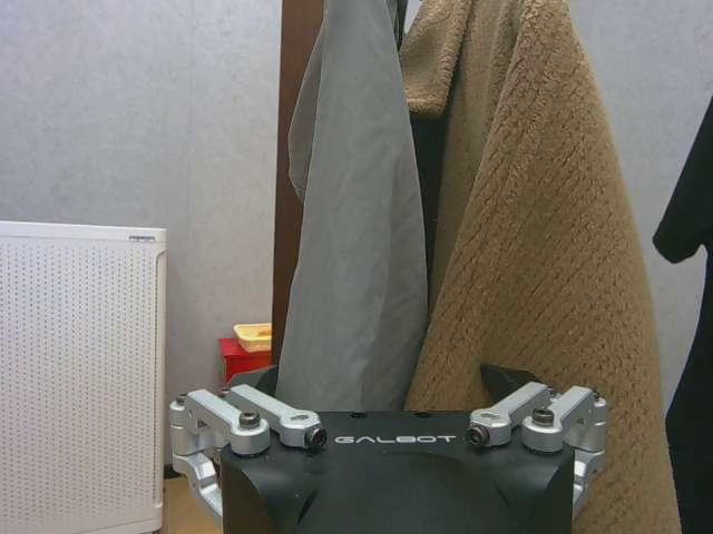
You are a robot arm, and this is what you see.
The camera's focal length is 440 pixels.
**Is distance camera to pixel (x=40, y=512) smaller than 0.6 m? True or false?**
False

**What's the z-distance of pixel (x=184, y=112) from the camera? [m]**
1.69 m

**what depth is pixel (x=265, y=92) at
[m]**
1.81 m

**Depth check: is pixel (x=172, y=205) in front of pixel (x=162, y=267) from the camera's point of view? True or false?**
False

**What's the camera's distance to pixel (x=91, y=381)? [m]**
1.30 m

